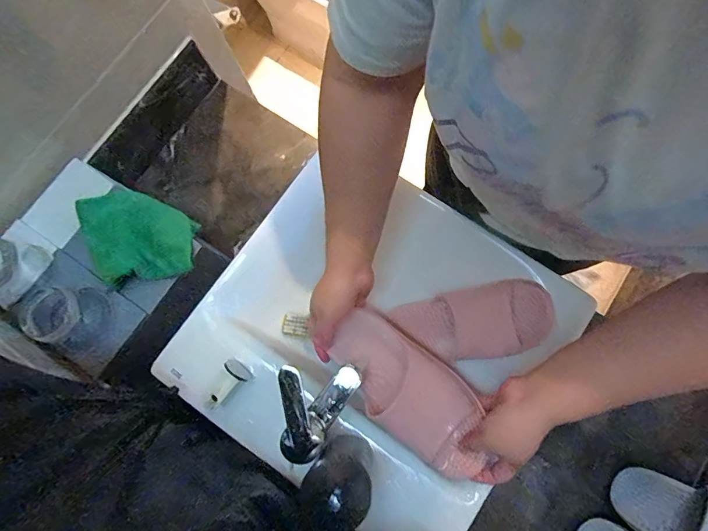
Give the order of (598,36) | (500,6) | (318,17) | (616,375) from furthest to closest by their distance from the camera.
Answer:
1. (318,17)
2. (616,375)
3. (500,6)
4. (598,36)

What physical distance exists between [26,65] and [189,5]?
10.36 inches

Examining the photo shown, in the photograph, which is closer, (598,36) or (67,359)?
(598,36)

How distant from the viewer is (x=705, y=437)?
578mm

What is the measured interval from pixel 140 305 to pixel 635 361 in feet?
1.989

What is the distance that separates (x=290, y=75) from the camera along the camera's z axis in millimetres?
1760

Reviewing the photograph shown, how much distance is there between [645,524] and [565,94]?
59.8 cm

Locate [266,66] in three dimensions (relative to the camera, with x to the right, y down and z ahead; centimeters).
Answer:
(-36.0, -83.7, 172.1)

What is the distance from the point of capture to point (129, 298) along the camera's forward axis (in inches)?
23.04

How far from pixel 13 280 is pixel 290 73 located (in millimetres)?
1461

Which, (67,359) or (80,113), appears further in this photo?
(80,113)

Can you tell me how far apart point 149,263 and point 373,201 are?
0.352 meters

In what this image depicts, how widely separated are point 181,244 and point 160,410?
235mm

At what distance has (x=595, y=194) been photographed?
0.246 m

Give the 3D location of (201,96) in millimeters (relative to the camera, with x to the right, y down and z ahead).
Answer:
(-292, -326, 800)

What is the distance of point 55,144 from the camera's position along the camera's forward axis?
0.635m

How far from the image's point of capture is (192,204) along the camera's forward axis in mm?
750

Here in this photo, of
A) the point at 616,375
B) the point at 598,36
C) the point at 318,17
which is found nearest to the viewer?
the point at 598,36

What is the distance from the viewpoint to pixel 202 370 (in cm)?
58.1

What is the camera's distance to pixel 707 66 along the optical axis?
0.555 ft

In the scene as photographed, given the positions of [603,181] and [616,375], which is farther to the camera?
[616,375]

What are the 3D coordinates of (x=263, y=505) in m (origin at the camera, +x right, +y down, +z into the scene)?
(-0.112, 0.301, 0.515)

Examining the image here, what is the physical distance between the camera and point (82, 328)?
1.834 ft
